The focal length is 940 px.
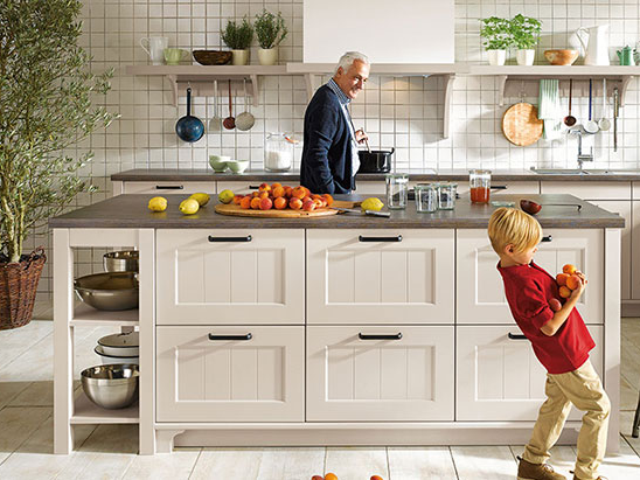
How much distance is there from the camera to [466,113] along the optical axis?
6.12 meters

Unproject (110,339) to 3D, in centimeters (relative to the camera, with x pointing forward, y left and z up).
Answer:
(382, 84, -40)

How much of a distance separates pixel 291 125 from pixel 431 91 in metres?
0.94

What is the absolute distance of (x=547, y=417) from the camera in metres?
2.92

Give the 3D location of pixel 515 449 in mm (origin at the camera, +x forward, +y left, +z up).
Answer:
(3329, -696, -744)

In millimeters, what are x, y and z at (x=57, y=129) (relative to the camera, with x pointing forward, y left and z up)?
(5672, 1558, 660)

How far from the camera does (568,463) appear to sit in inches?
125

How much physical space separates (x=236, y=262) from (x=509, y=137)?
3323 mm

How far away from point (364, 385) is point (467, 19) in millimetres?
3443

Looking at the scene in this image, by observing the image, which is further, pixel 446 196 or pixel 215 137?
pixel 215 137

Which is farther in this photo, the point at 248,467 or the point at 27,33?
the point at 27,33

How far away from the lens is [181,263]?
3.24 meters

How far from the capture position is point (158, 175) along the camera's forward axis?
5.68 m

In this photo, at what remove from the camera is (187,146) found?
6.23m

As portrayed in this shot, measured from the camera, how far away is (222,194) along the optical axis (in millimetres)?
3643

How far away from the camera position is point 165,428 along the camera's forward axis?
3.30 metres

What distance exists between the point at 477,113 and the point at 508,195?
6.96 feet

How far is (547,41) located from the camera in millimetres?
6036

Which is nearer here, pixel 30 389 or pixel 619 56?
pixel 30 389

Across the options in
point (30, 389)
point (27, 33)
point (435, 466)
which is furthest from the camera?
point (27, 33)

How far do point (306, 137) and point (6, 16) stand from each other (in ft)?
7.29

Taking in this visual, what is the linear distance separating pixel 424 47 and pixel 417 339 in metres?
2.81

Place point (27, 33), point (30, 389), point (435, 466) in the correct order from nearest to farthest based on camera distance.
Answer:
point (435, 466), point (30, 389), point (27, 33)
